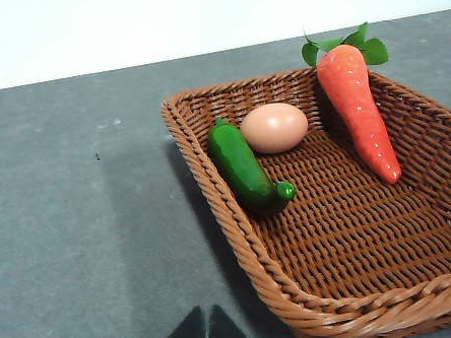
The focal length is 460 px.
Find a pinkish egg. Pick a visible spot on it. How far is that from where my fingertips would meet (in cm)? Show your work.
Where the fingertips would meet: pixel (211, 318), depth ~ 12.3 cm
Pinkish egg: pixel (273, 128), depth ~ 39.0 cm
Ahead = object depth - fingertip depth = 39.0 - 12.3 = 26.7 cm
Right of the fingertips ~ 5.5 cm
Down from the fingertips ~ -9.7 cm
Distance = sqrt(ahead**2 + right**2 + down**2) = sqrt(26.7**2 + 5.5**2 + (-9.7)**2) = 28.9 cm
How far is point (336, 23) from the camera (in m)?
0.785
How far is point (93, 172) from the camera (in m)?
0.446
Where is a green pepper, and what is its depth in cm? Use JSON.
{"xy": [246, 165], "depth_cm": 35.0}
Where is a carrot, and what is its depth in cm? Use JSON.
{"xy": [362, 105], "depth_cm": 37.8}
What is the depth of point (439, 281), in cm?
19.9
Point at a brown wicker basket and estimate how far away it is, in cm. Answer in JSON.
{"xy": [383, 269], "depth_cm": 28.4}
